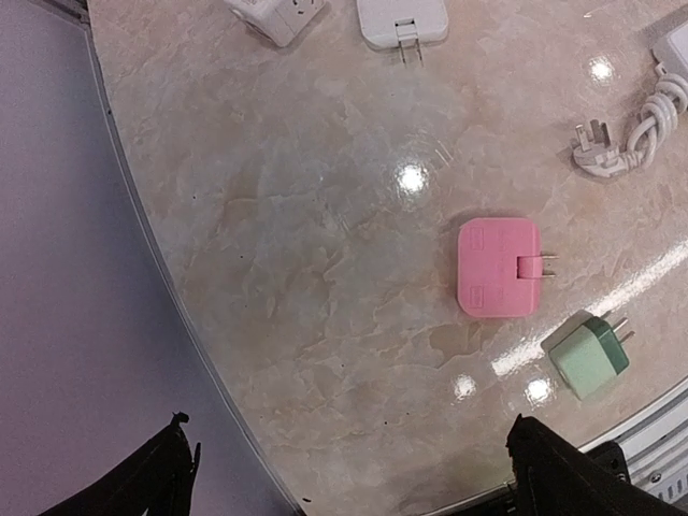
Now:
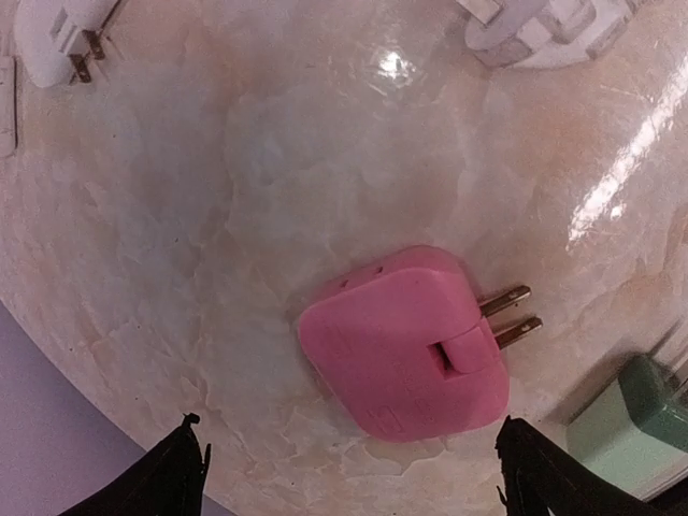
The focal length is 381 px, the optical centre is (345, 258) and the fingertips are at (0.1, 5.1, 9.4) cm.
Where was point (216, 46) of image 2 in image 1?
[478, 98]
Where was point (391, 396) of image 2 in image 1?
[488, 281]
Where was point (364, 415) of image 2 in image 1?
[467, 291]
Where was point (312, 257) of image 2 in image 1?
[472, 204]
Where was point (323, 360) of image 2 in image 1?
[465, 248]
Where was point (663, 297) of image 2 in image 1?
[609, 290]
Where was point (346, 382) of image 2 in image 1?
[470, 265]
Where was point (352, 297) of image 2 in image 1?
[497, 221]
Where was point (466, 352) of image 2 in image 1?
[532, 266]
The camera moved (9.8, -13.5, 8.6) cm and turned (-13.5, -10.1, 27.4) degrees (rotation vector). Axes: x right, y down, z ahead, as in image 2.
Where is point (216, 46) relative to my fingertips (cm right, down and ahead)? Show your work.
Same point in image 1: (478, 98)
Lens distortion: too large to triangulate
Depth ≈ 10.5 cm
Right of the camera ≈ -4.2 cm
Down from the camera ≈ -6.8 cm
From the fingertips = (right, down, depth) - fingertips = (-4.2, -6.8, 10.5) - (0.1, 5.1, 9.4) = (-4.3, -11.9, 1.1) cm
Between the fingers? no
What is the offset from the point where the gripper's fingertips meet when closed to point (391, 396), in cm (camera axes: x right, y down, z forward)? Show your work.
Same point in image 1: (488, 281)
Lens distortion: small
With the camera's turn undone = (488, 281) rotated by (13.5, 10.1, -27.4) degrees = (547, 97)
Parallax in y = 97 - 396 = -299 px
Pixels from centre = 97 - 258 = -161 px
Depth = (focal length * move down - pixels from centre * move ahead) / parallax = (381 * (-13.5) - (-161) * 8.6) / (-299) = (-5143.5 - (-1384.6)) / (-299) = -3758.9 / (-299) = 12.6 cm
Right of the camera ≈ 1.6 cm
Down from the camera ≈ 4.8 cm
From the fingertips = (right, down, depth) - fingertips = (1.6, 4.8, 12.6) - (0.1, 5.1, 9.4) = (1.5, -0.3, 3.2) cm
Between the fingers? no
